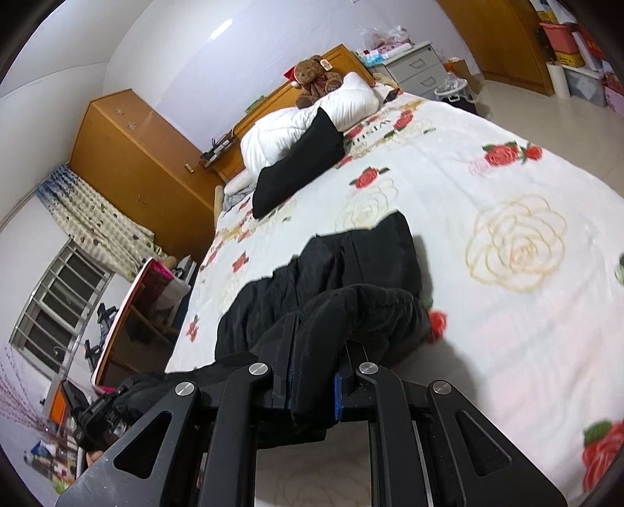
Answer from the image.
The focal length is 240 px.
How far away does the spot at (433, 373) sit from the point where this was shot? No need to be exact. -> Seen from the camera, the spot at (433, 373) lies at a depth of 24cm.
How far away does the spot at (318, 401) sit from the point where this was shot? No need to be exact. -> Seen from the camera, the spot at (318, 401) lies at a depth of 7cm.
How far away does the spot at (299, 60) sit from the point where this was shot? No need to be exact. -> Seen from the camera, the spot at (299, 60) lies at a depth of 133cm.
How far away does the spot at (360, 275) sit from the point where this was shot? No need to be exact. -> Seen from the camera, the spot at (360, 275) lies at a depth of 35cm.
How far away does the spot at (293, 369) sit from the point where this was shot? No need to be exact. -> Seen from the camera, the spot at (293, 369) lies at a depth of 8cm.
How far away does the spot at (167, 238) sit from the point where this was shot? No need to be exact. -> Seen from the camera, the spot at (167, 238) lies at a depth of 180cm.
